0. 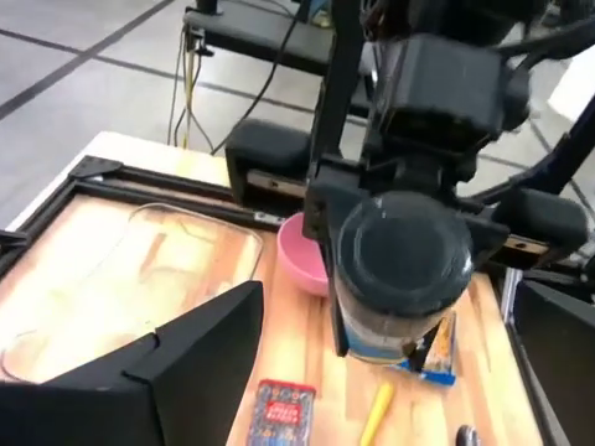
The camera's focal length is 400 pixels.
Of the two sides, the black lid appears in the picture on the right.
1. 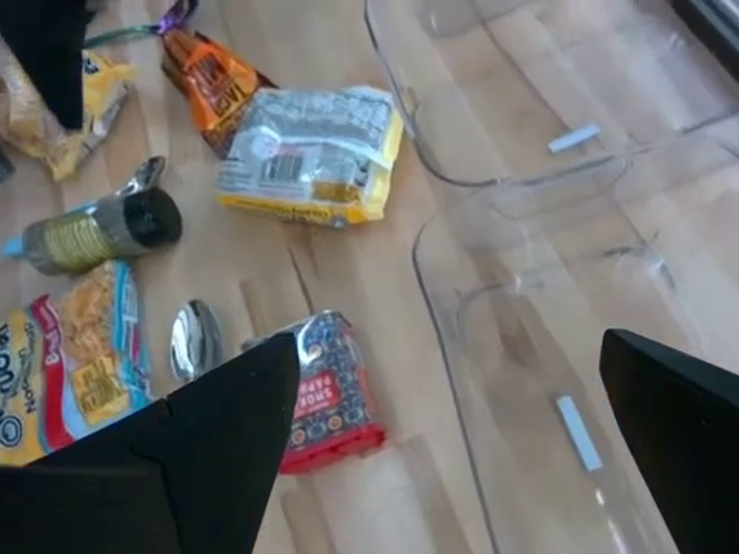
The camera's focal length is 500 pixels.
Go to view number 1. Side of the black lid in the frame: left.
